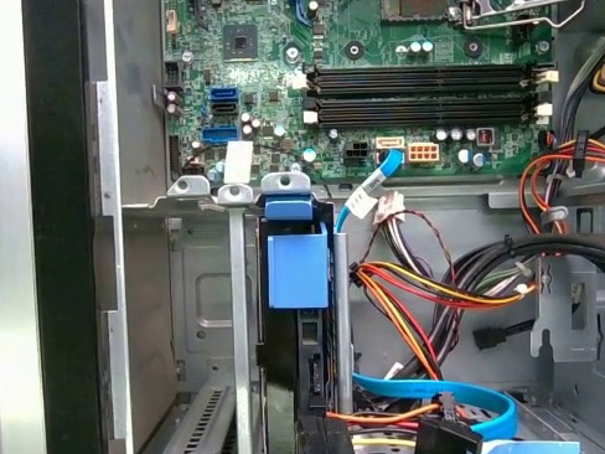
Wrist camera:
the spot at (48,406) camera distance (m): 0.156
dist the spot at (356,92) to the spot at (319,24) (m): 0.049
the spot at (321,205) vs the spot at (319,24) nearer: spot at (321,205)
